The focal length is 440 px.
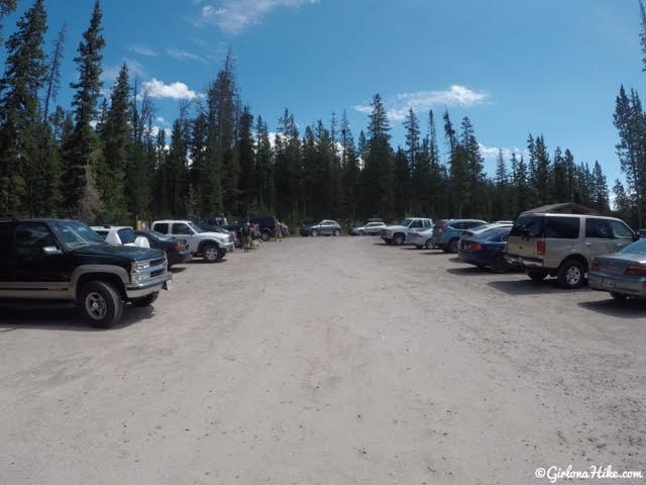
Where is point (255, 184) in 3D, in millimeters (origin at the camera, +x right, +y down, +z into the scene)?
(-11117, -9613, 72688)

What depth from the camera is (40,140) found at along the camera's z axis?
46719mm

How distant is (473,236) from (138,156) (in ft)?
161

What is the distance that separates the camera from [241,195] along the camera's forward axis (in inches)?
2795

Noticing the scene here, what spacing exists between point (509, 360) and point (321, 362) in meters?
2.57

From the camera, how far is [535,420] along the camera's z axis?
4.20m

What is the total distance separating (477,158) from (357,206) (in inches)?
914

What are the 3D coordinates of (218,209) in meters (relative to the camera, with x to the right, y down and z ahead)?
(-11.46, -3.60, 48.12)

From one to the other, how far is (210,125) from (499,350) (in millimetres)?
54355

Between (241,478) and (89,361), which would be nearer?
(241,478)

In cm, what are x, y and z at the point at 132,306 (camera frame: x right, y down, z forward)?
(-423, 143, 976)

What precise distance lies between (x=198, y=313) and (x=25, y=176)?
125 feet

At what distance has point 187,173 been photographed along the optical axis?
64125 millimetres

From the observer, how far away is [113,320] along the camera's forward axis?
26.0 feet

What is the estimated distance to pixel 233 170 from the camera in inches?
2431

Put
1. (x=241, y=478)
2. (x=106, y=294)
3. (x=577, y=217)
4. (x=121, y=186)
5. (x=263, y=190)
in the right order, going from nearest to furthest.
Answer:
(x=241, y=478), (x=106, y=294), (x=577, y=217), (x=121, y=186), (x=263, y=190)

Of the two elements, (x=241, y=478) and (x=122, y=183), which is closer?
(x=241, y=478)

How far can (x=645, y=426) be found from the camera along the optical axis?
4062mm

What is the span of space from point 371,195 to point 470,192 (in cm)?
1692

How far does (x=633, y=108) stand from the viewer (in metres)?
61.3

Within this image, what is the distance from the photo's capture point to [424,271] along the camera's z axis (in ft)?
51.2

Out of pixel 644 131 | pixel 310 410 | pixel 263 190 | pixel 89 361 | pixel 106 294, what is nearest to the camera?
pixel 310 410

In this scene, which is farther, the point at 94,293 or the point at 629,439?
the point at 94,293
